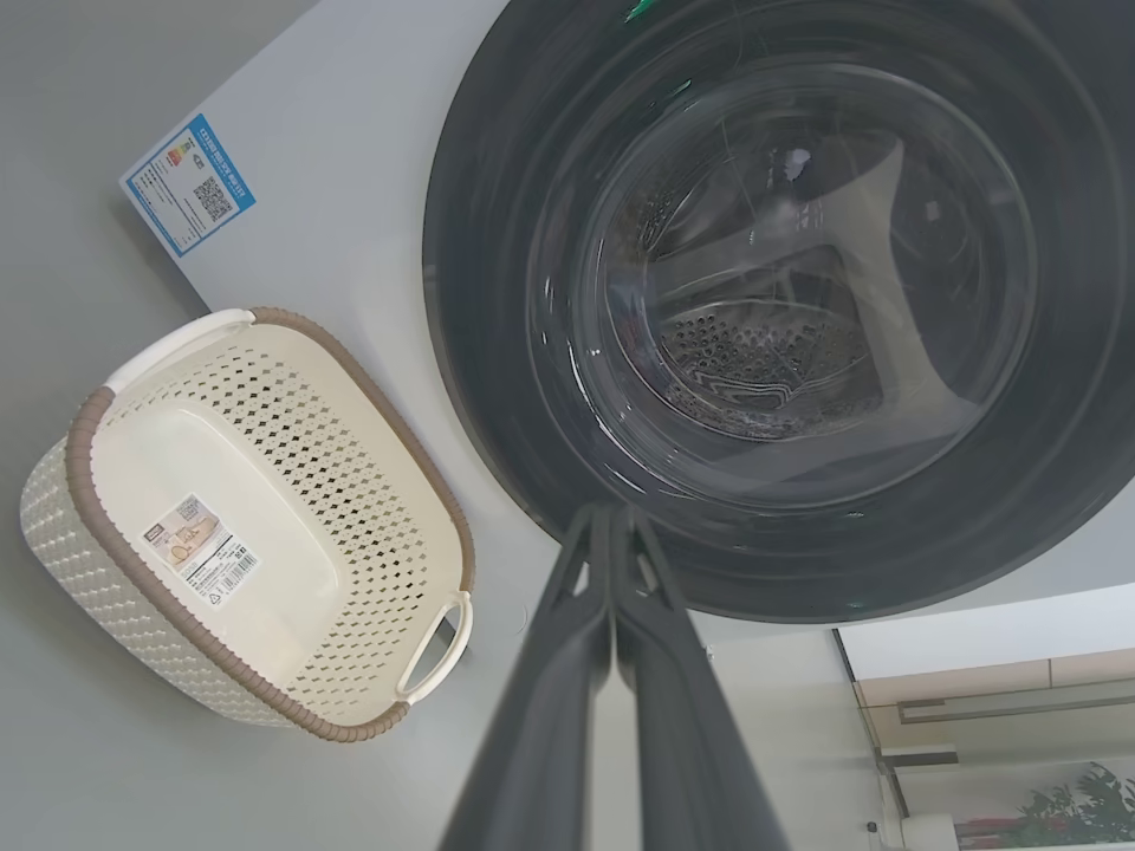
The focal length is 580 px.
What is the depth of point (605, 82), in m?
0.32
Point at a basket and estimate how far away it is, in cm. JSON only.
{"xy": [244, 524], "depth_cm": 44.3}
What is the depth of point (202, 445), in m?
0.42
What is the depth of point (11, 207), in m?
0.34
